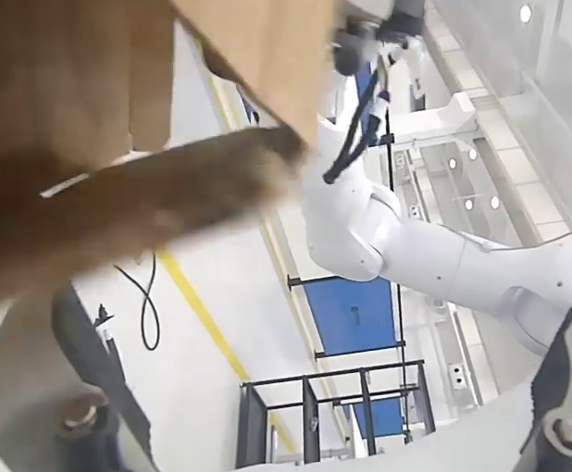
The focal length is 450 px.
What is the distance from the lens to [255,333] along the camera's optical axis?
125.58 inches

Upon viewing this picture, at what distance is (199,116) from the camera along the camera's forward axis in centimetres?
286.7

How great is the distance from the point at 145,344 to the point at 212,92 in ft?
6.708

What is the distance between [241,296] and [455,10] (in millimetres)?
6144

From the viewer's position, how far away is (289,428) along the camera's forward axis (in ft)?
10.149

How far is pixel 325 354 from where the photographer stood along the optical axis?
4.679 meters

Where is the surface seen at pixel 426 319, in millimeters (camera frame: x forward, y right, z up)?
(5450, 1784, -1060)

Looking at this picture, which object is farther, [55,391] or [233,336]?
[233,336]

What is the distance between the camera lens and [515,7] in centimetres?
571.9

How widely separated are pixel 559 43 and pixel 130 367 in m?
5.664

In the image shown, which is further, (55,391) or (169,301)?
(169,301)

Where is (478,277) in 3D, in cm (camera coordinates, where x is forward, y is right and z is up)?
(51.5, 23.3, -4.8)

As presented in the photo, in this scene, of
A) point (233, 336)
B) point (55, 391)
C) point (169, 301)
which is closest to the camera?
point (55, 391)

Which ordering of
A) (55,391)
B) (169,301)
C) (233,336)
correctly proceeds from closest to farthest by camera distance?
(55,391), (169,301), (233,336)

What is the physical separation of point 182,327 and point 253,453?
95.9cm

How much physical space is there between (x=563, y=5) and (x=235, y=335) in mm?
5112

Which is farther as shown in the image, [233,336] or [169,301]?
[233,336]

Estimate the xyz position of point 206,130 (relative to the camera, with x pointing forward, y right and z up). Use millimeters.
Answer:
(2970, -495, 663)

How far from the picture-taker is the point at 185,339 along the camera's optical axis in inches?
81.05

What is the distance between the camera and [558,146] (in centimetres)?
513.1

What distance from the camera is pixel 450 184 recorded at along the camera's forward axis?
250.38 inches

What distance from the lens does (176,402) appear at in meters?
1.851
